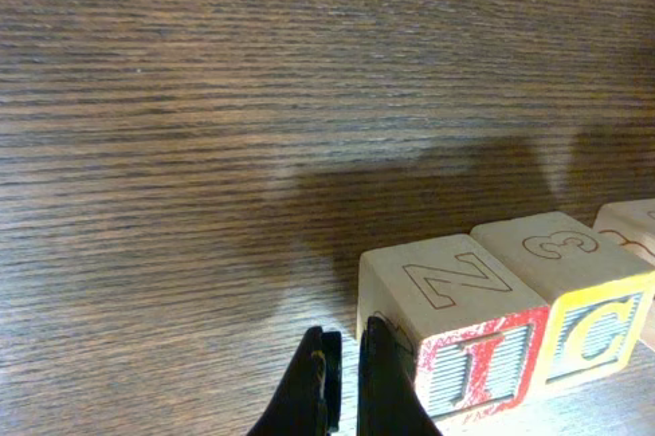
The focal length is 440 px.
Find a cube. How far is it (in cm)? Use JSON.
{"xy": [465, 315], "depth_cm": 8.4}
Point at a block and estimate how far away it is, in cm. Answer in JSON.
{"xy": [593, 281], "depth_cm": 9.3}
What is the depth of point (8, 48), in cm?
6.8
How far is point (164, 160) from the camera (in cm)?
8.2
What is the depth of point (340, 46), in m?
0.084
